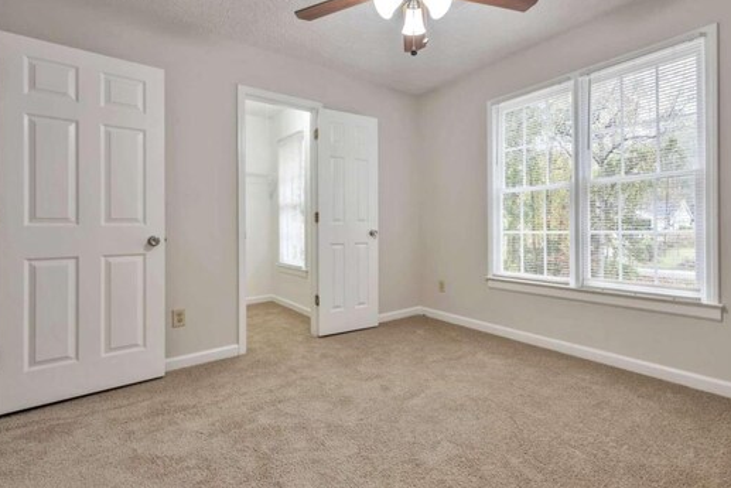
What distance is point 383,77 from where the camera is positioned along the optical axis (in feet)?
12.4

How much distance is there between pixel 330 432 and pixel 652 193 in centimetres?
243

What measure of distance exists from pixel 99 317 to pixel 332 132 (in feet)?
7.40

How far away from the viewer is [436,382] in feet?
8.39

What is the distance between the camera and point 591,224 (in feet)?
9.25

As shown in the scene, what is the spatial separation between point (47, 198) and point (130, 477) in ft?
5.22

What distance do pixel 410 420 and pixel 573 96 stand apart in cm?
253

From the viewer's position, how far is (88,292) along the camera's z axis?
246 centimetres

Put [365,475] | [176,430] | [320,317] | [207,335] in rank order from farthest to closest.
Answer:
[320,317] > [207,335] > [176,430] > [365,475]

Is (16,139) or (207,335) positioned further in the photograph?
(207,335)

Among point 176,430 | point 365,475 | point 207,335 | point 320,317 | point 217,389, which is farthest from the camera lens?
point 320,317

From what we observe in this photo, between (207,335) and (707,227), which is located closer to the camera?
(707,227)

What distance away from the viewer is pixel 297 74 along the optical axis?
11.2 ft

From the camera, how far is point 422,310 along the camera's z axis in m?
4.37

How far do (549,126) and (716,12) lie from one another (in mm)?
1172

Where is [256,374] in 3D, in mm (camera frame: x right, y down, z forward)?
(-725, 872, 2783)

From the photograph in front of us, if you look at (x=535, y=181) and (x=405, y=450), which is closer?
(x=405, y=450)

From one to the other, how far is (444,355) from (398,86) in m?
2.68

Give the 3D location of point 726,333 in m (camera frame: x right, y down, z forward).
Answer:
(2.07, 0.51, 2.18)

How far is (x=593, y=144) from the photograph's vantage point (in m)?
2.77

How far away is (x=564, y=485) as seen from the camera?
1.53 meters

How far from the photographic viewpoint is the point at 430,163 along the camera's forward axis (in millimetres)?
4217

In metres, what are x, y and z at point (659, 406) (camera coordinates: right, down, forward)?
(1.60, 0.88, 2.10)
